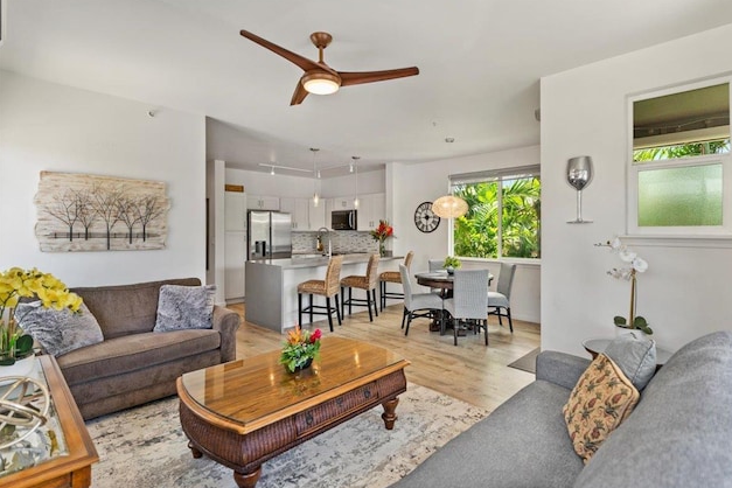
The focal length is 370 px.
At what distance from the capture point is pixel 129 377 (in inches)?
109

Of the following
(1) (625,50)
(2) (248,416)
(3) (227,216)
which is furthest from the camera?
(3) (227,216)

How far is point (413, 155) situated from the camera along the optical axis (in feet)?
21.5

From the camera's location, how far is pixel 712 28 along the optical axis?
98.3 inches

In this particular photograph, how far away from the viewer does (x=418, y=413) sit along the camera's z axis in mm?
2708

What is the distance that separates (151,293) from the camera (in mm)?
3497

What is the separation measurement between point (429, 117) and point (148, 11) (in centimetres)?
293

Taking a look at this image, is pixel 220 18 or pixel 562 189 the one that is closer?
pixel 220 18

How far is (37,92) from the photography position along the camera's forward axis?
3.30m

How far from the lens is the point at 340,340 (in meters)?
3.00

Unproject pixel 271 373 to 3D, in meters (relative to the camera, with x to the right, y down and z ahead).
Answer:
(-0.58, 0.79, 2.29)

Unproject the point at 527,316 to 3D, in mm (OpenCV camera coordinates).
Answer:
(2480, 1121, 5708)

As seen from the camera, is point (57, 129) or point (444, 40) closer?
point (444, 40)

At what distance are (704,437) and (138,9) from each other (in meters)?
3.17

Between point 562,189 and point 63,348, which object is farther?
point 562,189

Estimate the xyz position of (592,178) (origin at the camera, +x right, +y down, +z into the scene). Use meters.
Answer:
(1.86, -0.54, 3.03)

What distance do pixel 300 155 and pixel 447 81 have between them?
369 centimetres

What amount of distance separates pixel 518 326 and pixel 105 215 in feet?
17.2

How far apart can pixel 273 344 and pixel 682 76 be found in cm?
455

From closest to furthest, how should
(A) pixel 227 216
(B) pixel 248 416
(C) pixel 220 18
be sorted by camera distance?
1. (B) pixel 248 416
2. (C) pixel 220 18
3. (A) pixel 227 216

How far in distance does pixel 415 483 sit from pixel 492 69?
3.05m

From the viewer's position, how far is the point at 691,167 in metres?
2.69

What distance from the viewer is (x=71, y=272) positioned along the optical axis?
350 cm
